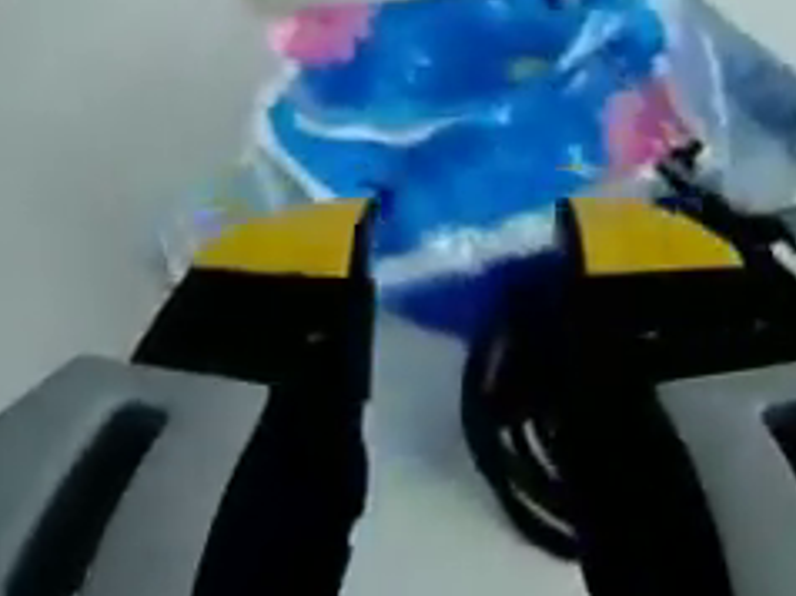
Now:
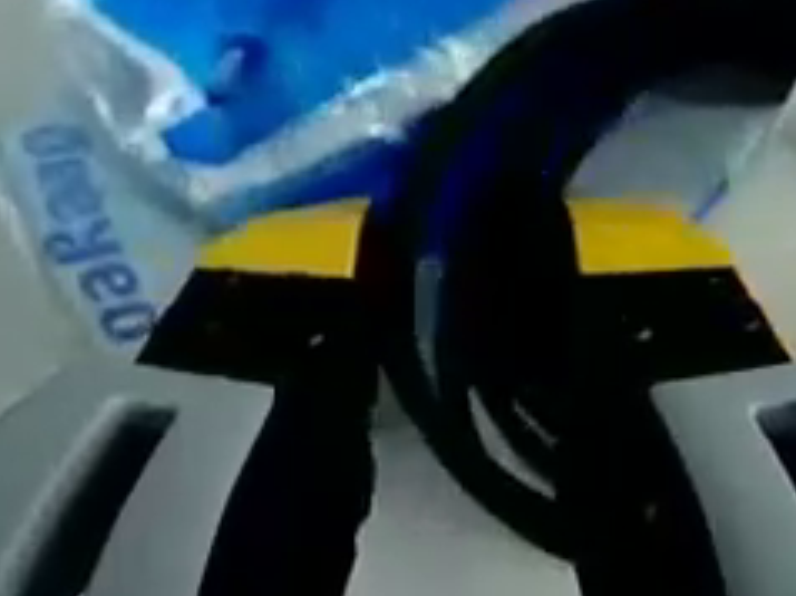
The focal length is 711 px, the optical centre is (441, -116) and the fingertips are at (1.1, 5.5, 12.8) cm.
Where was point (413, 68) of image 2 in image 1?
[497, 229]
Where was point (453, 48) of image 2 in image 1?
[527, 220]
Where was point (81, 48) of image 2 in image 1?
[271, 175]
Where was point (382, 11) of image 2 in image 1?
[483, 189]
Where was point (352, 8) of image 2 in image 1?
[463, 183]
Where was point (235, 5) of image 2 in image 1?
[383, 165]
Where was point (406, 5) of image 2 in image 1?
[499, 188]
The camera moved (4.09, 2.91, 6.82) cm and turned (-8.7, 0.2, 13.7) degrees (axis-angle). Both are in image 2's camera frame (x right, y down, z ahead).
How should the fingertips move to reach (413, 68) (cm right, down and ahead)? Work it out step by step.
Match in image 1: (497, 229)
Lens distortion: too large to triangulate
Depth ~ 13.4 cm
Right of the camera = (x - centre x) * depth / focal length = (413 - 441) * 13.4 / 711 = -0.5 cm
Down from the camera = (y - centre y) * depth / focal length = (68 - (-116)) * 13.4 / 711 = 3.5 cm
From the fingertips = (right, down, depth) - fingertips = (-0.5, 3.5, 13.4) - (1.1, 5.5, 12.8) = (-1.6, -2.0, 0.6) cm
If I closed now, would that point be between the fingertips? no
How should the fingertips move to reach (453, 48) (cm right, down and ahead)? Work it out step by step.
Match in image 1: (527, 220)
Lens distortion: too large to triangulate
Depth ~ 13.5 cm
Right of the camera = (x - centre x) * depth / focal length = (453 - 441) * 13.5 / 711 = 0.2 cm
Down from the camera = (y - centre y) * depth / focal length = (48 - (-116)) * 13.5 / 711 = 3.1 cm
From the fingertips = (right, down, depth) - fingertips = (0.2, 3.1, 13.5) - (1.1, 5.5, 12.8) = (-0.9, -2.4, 0.7) cm
If I closed now, would that point be between the fingertips? no
